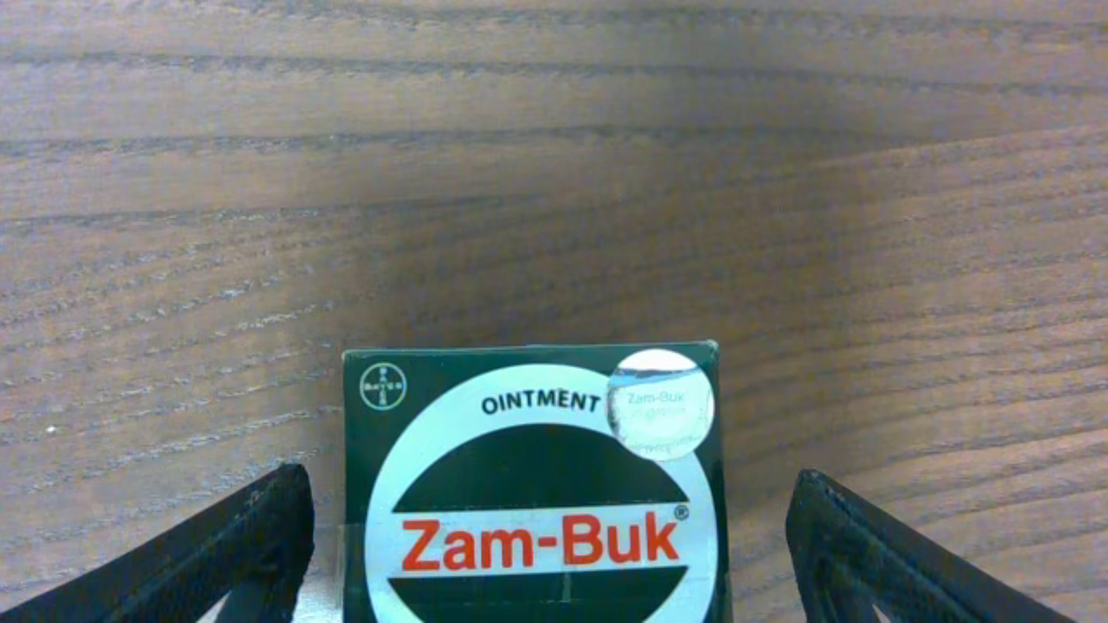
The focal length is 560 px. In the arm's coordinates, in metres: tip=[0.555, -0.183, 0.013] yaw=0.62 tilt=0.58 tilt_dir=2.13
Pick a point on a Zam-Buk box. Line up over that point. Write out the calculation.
Zam-Buk box: at (537, 520)
Going straight down, the gripper lands at: (547, 515)
Offset right in the picture ≈ -0.002 m
Offset up in the picture ≈ 0.001 m
Picture right, in the arm's axes = (cos(yaw), sin(yaw)) = (cos(0.62), sin(0.62)) = (0.814, 0.581)
Picture up, in the arm's axes = (-sin(yaw), cos(yaw)) = (-0.581, 0.814)
Move = offset right · picture right + offset up · picture up = -0.002 · (0.814, 0.581) + 0.001 · (-0.581, 0.814) = (-0.002, 0.000) m
New position = tip + move = (0.555, -0.183) + (-0.002, 0.000) = (0.553, -0.183) m
Distance to move = √((-0.002)² + 0.000²) = 0.002 m
Lined up already (within 0.02 m)? 0.002 < 0.02, so yes
